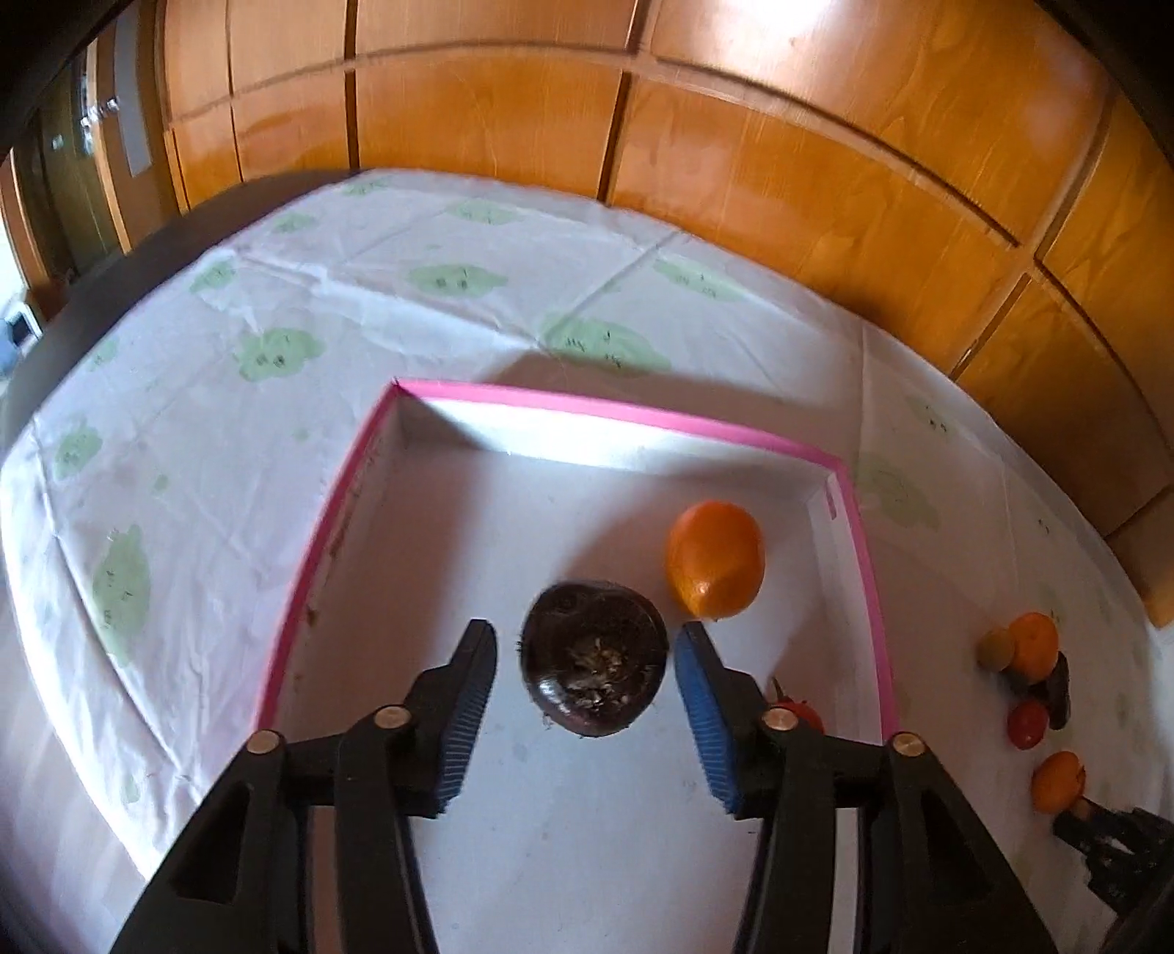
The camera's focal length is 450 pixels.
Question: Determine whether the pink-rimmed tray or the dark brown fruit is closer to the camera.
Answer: The dark brown fruit

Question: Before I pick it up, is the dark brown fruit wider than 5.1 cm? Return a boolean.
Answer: False

